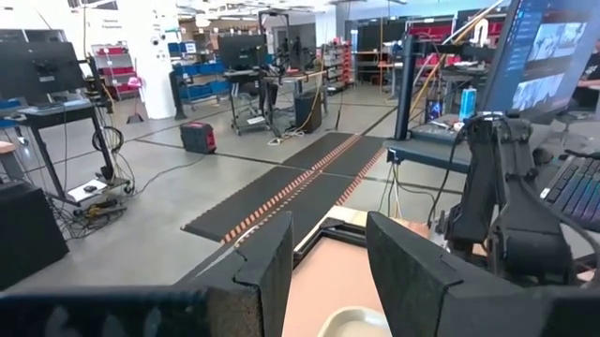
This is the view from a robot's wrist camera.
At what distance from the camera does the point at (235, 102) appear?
6.48 m.
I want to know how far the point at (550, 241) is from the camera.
0.34 m.
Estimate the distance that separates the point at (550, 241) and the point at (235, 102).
6.56 m.
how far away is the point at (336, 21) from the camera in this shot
6.74 m.
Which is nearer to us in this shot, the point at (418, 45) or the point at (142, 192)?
The point at (418, 45).
